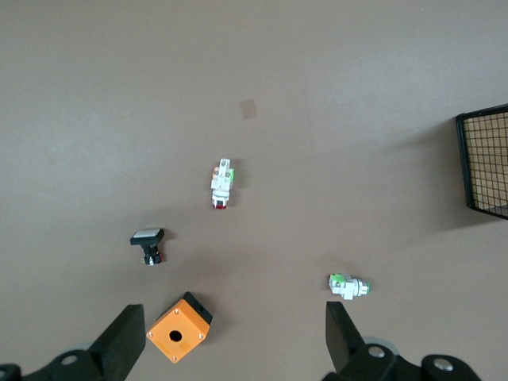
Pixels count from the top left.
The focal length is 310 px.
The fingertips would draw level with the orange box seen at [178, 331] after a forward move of 0.329 m.
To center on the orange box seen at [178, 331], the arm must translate left.
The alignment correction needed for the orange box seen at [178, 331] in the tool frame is 0.119 m left and 0.196 m down.
